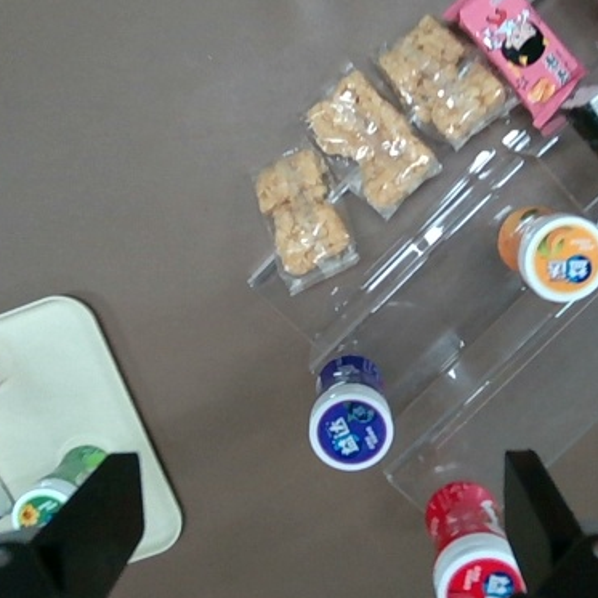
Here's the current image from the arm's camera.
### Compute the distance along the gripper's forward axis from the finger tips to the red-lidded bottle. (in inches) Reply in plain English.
Along the tool axis, the red-lidded bottle sits beyond the tool tip by 7.1 in.

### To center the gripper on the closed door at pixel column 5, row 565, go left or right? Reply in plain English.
I don't see any closed door in this image.

